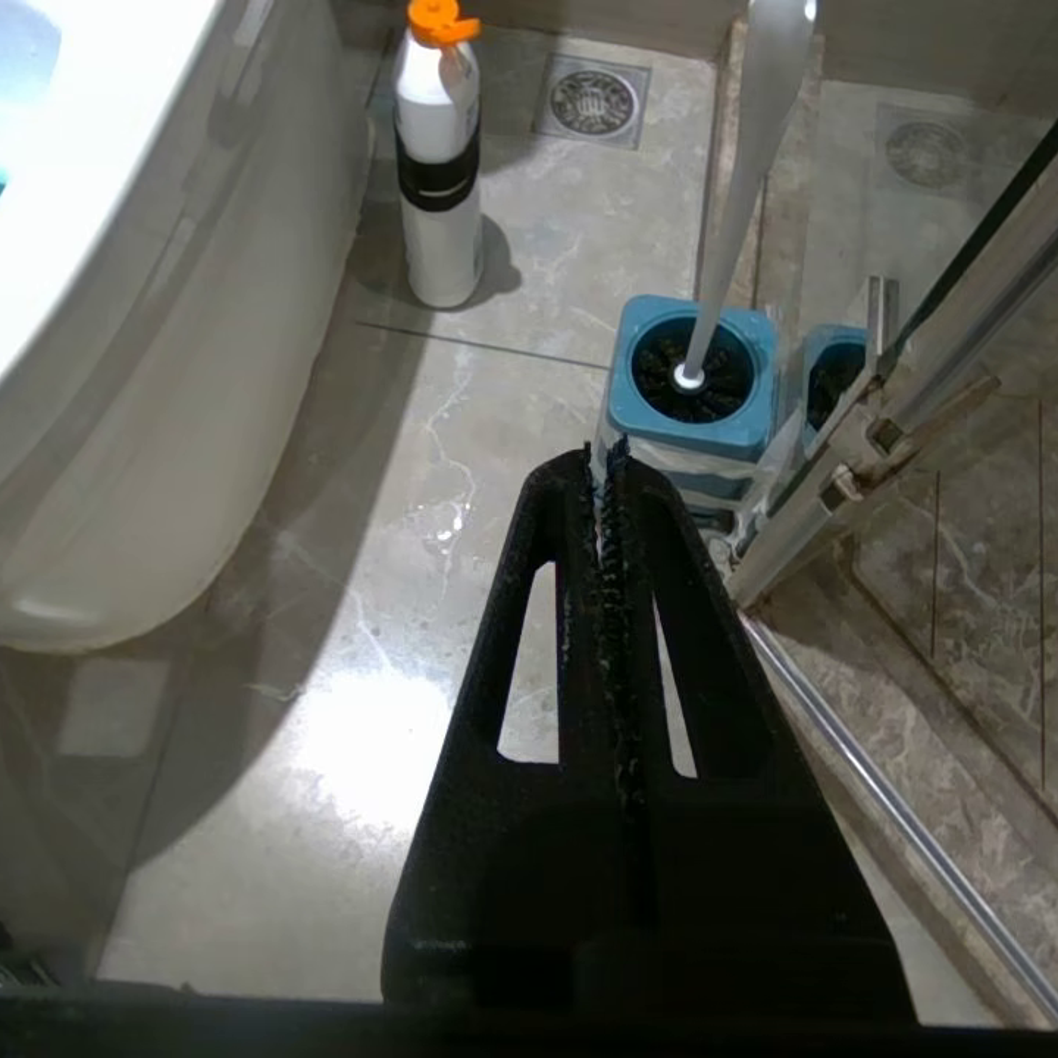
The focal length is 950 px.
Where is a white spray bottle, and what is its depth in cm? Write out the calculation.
Pixel: (441, 210)
Edges: (396, 154), (477, 153)
Apparent span = √((477 − 396)² + (154 − 153)²) = 81 px
Actual span ≈ 5.6 cm
Distance = focal length × actual span ÷ apparent span = 950 × 5.6 ÷ 81 = 65.7 cm
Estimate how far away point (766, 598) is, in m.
0.673
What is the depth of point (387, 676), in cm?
70.6
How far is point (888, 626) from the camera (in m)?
0.696
